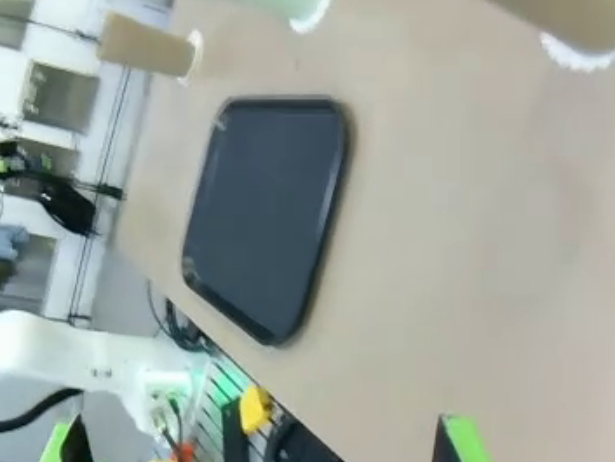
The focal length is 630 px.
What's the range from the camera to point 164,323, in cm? 118.0 cm.
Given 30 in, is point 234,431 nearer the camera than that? No.
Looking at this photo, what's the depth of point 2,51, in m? 3.770 m.
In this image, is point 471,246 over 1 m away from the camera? No.
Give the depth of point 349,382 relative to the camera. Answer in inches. 21.4 in.
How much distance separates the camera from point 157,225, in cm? 103.2 cm.
